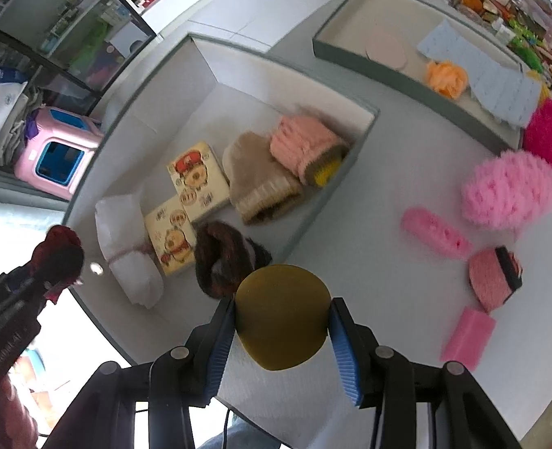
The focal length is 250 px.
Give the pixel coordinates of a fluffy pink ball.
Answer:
[509,189]

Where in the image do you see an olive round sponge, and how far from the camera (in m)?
(283,316), 0.108 m

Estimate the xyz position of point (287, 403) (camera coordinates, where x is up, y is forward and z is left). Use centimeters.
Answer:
(-20.5, 23.7, -1.2)

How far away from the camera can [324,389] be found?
0.761 ft

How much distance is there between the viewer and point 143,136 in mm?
253

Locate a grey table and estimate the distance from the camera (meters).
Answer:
(373,224), 0.244 meters

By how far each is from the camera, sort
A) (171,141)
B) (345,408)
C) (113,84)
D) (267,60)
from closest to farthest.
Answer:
(267,60) < (345,408) < (171,141) < (113,84)

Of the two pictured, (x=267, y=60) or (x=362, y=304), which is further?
(x=362, y=304)

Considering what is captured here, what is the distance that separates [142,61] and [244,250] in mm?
1448

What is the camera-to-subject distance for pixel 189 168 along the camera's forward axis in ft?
0.86

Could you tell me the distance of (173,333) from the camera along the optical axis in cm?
25.7

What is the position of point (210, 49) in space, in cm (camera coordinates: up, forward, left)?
(18.7, 21.4, 7.1)

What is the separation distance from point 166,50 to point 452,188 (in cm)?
142.6

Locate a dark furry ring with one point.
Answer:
(222, 261)

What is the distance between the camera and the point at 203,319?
263 millimetres

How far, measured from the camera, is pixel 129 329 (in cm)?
20.6

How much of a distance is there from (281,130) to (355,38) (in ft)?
0.67

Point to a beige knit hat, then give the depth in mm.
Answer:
(259,181), 243 mm

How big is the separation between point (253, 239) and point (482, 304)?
27.5 cm

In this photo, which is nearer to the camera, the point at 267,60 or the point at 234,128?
the point at 267,60

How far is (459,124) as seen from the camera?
0.23 metres

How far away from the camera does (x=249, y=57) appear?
19.5 centimetres
